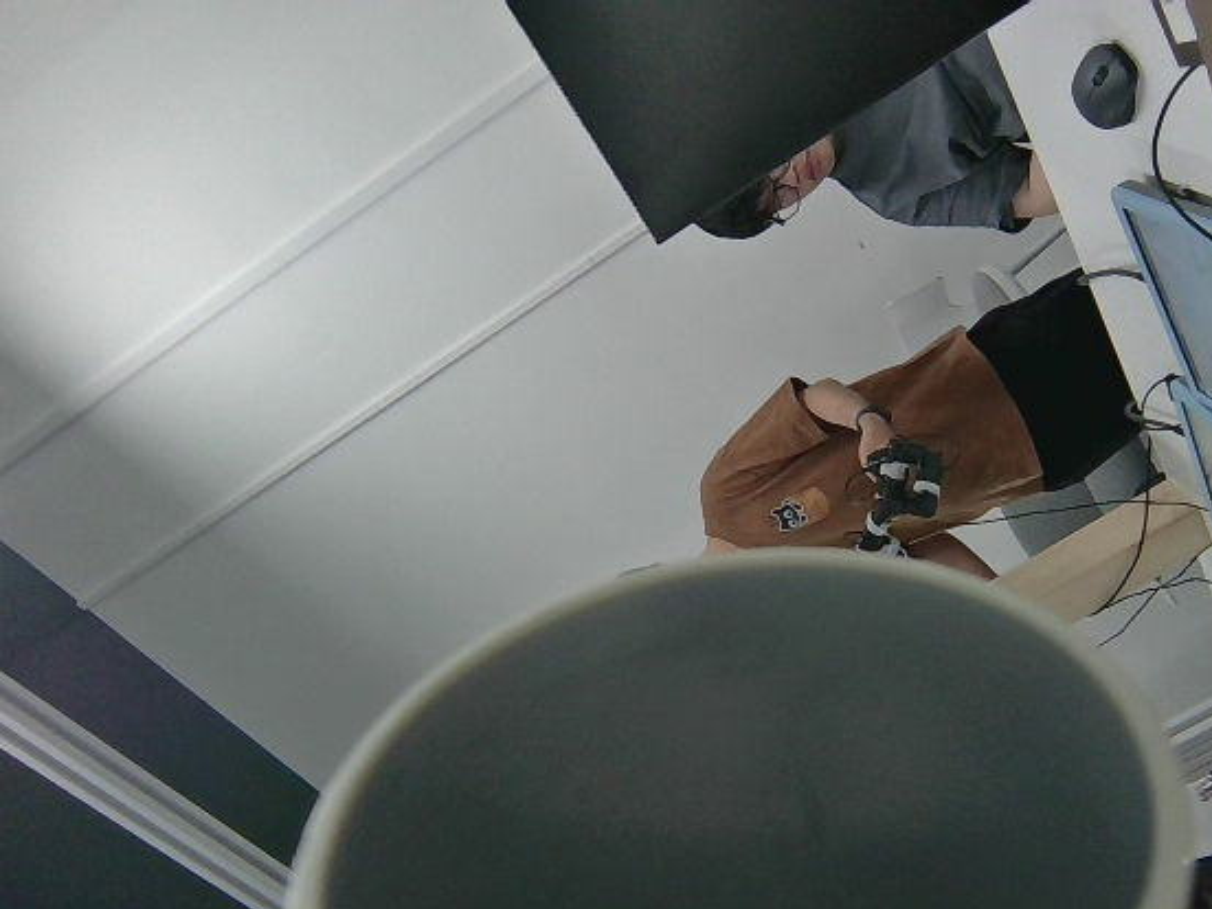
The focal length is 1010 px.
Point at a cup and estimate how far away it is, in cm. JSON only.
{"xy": [749, 815], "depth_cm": 14.4}
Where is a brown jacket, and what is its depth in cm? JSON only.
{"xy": [971, 422], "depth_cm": 194.6}
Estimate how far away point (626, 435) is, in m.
2.824
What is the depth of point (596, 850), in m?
0.139
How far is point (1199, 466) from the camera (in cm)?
136.6
